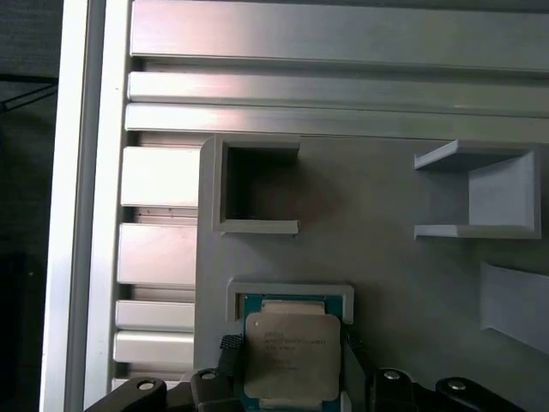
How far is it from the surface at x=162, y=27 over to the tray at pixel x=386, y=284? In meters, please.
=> 0.177 m
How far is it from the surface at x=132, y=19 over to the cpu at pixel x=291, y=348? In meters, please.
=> 0.186 m
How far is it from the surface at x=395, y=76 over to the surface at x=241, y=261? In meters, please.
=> 0.126 m
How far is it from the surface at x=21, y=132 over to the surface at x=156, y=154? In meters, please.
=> 1.163 m
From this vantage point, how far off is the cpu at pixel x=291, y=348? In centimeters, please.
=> 14.9 cm
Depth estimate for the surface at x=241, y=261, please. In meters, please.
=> 0.168 m
